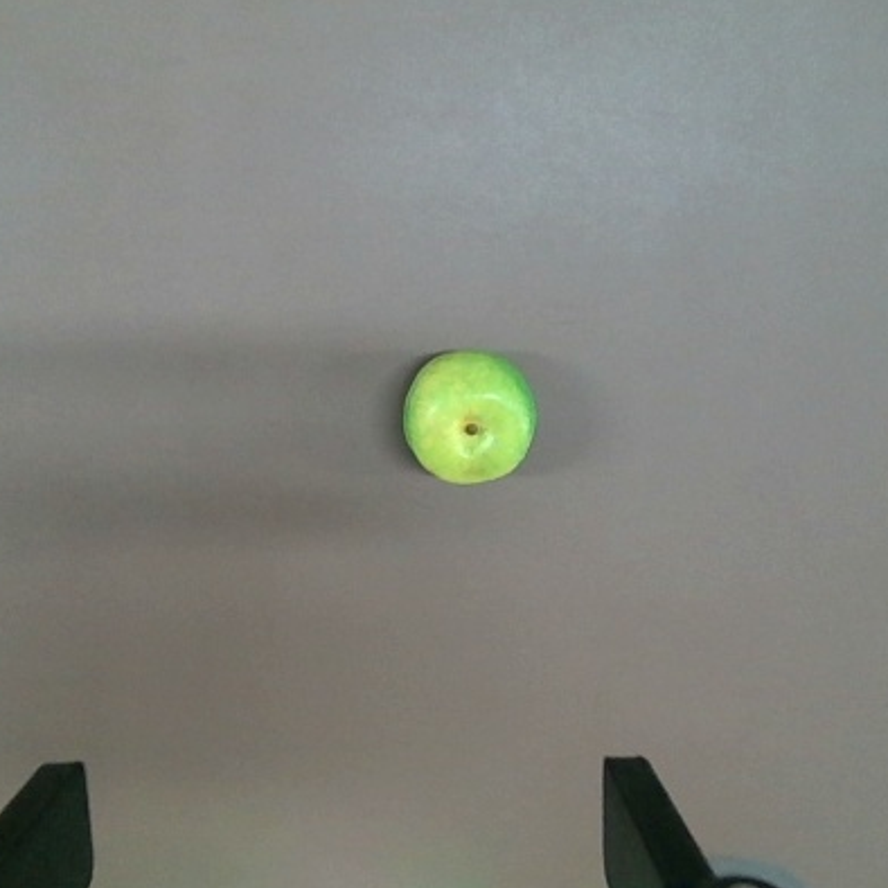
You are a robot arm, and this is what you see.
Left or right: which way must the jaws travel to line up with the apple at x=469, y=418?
right
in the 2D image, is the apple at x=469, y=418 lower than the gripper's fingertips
no
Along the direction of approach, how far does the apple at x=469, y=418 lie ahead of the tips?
360 millimeters
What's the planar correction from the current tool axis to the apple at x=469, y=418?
53 millimeters right; 42 millimeters up
